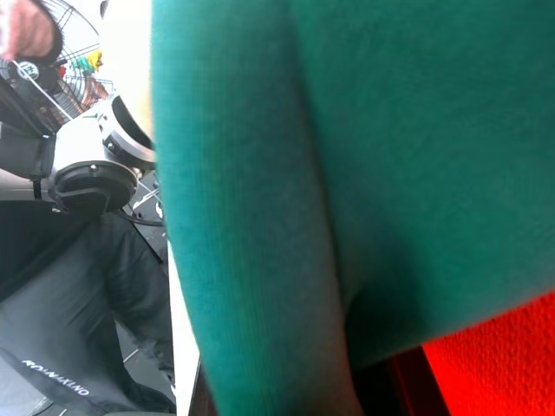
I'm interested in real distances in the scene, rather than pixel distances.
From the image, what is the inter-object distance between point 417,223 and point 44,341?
0.78m

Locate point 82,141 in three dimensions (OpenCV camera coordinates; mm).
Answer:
(-149, -52, 265)

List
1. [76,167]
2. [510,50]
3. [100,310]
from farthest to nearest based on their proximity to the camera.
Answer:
[100,310], [76,167], [510,50]

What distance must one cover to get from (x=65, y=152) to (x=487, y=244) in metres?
0.29

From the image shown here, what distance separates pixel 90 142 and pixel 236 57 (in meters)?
0.25

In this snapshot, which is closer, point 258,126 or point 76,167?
point 258,126

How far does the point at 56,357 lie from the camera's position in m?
0.67

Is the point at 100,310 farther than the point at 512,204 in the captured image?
Yes

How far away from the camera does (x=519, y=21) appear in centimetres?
5.3

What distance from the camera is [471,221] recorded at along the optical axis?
2.36 inches

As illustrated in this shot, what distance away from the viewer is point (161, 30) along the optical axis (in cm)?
5.9

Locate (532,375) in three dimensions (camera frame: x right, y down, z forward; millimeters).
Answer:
(85, 55, 111)

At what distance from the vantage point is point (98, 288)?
66.1cm

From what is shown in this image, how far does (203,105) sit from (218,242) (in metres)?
0.02

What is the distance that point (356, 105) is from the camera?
0.185ft

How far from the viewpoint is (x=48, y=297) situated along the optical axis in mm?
604

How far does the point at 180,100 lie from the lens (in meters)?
0.06

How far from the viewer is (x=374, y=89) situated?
56mm

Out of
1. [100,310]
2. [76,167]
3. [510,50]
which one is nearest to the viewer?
[510,50]

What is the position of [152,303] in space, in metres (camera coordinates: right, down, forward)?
(-0.289, 0.230, 0.815)

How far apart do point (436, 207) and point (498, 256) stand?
0.01 m

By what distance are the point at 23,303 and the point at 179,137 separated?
70.3 centimetres

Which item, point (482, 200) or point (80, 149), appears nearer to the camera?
point (482, 200)
